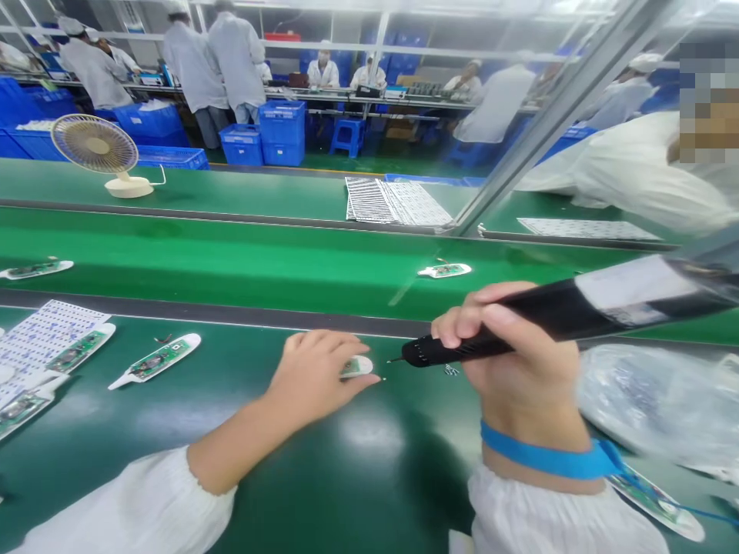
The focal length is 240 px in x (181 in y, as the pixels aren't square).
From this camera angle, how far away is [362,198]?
698 mm

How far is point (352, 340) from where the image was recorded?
1.007 feet

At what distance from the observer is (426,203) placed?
2.513ft

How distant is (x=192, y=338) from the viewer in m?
0.295

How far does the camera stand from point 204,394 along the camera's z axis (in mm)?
266

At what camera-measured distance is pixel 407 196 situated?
0.783 meters

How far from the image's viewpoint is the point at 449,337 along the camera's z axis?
8.29 inches

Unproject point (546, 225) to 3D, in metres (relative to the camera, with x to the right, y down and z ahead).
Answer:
(0.472, -0.190, 0.792)

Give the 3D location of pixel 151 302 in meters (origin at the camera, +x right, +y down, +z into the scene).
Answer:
(-0.360, 0.058, 0.324)

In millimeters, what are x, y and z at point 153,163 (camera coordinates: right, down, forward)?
(-1595, -1137, 1435)

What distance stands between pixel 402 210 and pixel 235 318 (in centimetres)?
57.4

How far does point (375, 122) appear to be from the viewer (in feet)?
11.553

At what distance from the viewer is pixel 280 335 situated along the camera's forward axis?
34.6cm
